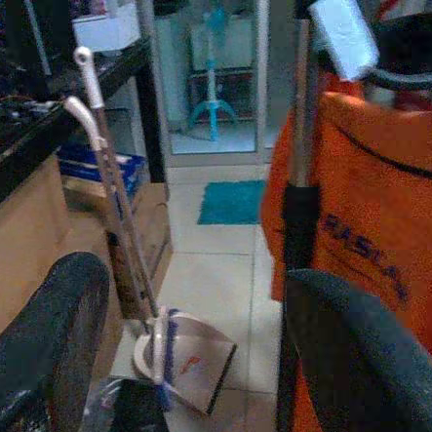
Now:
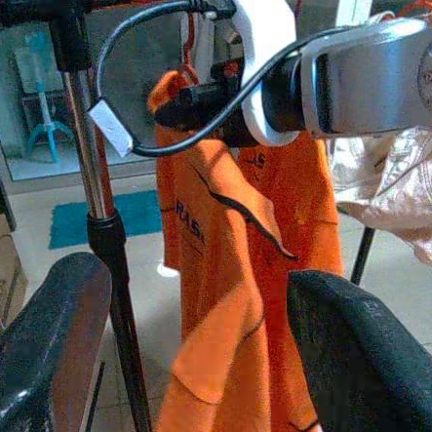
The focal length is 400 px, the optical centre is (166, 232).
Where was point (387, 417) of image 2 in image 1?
on the gripper
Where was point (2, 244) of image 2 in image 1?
[158, 211]
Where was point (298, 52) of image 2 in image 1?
out of view
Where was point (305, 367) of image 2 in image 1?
on the gripper
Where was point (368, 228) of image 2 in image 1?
out of view
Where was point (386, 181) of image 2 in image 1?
out of view
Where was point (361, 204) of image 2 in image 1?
out of view
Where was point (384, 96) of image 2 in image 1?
out of view
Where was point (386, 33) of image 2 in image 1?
out of view
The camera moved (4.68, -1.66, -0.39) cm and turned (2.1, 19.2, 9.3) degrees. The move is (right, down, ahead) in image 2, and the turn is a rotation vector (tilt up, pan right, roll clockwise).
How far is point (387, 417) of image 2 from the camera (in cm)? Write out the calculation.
Same point in image 1: it moves with the camera, so can't triangulate
Depth ≈ 6.1 cm
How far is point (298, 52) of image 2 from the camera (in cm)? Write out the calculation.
Same point in image 1: out of view, so can't triangulate
Depth ≈ 24.2 cm
